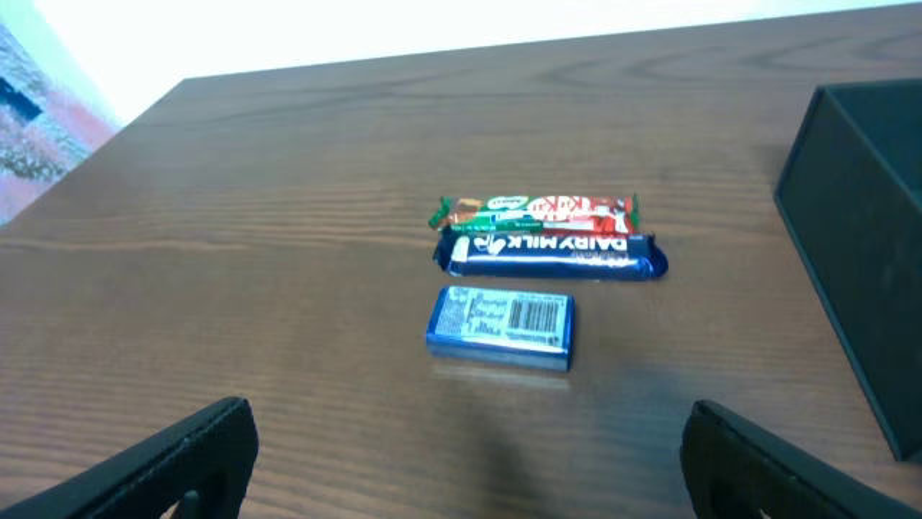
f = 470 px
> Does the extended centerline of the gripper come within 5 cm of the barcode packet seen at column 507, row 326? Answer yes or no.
no
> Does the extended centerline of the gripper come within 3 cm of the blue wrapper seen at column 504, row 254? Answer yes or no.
no
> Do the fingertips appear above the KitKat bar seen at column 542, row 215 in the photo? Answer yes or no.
No.
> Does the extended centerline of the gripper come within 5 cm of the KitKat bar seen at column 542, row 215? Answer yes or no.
no
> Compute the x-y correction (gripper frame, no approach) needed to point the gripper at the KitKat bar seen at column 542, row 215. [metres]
To line the gripper up with the KitKat bar seen at column 542, row 215 in its own frame, it should move 0.052 m right and 0.039 m down.
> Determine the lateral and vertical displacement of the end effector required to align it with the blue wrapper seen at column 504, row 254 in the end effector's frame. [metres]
Move the gripper 0.026 m right and 0.055 m down.
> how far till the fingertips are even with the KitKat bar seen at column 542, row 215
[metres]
0.221 m ahead.
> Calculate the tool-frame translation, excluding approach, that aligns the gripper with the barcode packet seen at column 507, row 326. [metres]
It's 0.023 m right and 0.069 m down.
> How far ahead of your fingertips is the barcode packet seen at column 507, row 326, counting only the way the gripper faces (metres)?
0.137 m.
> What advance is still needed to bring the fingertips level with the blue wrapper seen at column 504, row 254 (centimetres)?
I'd say 19.6 cm.
